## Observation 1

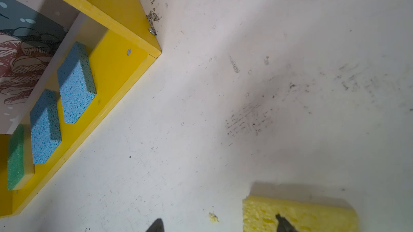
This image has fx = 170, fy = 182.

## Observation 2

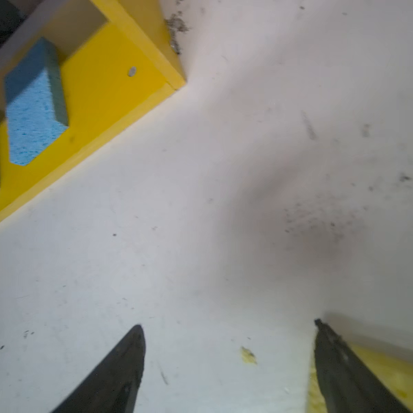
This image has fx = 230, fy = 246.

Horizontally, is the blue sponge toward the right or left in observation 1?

left

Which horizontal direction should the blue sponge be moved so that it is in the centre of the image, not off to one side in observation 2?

right

